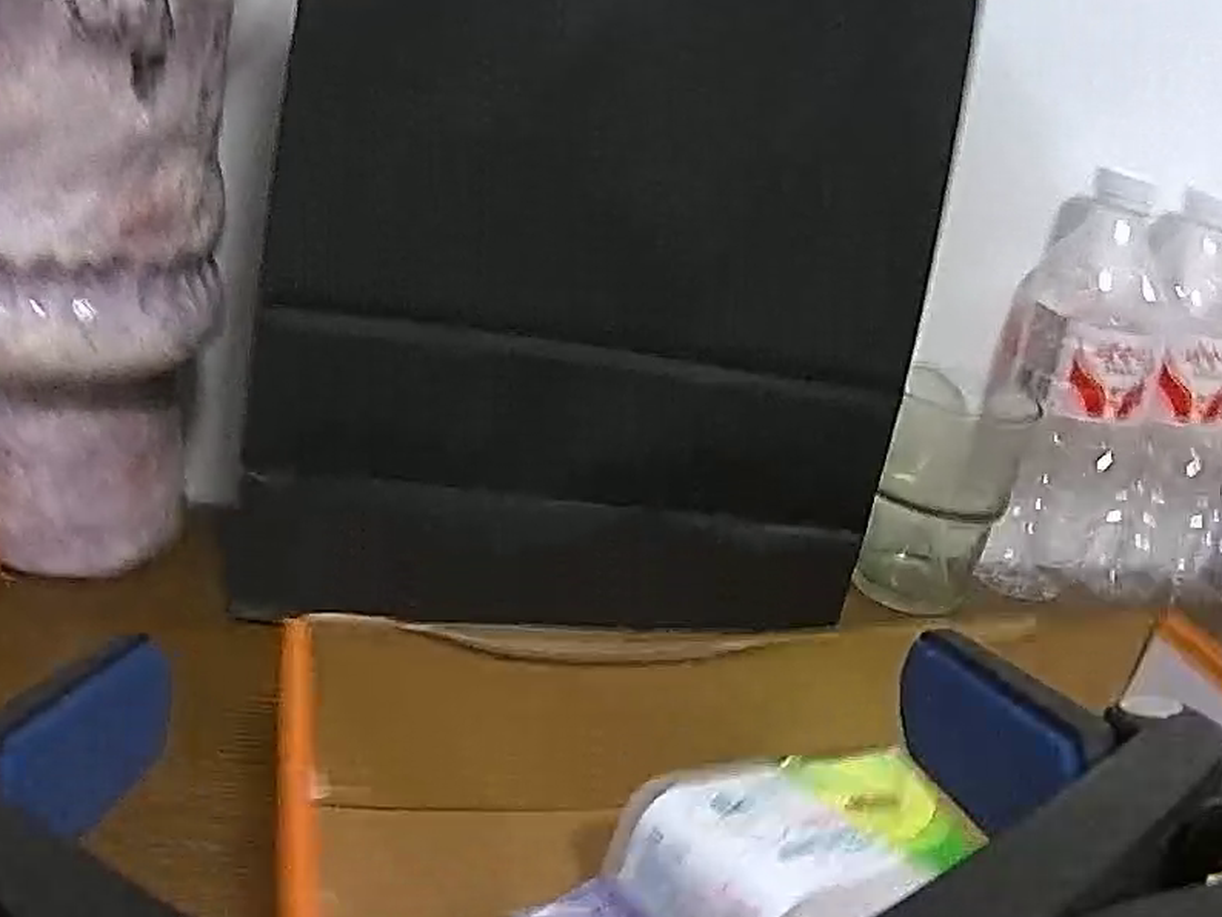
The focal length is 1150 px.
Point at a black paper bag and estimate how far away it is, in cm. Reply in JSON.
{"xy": [616, 136], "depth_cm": 41.1}
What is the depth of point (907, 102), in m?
0.407
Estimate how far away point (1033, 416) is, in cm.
52.9
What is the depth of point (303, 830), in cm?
23.3
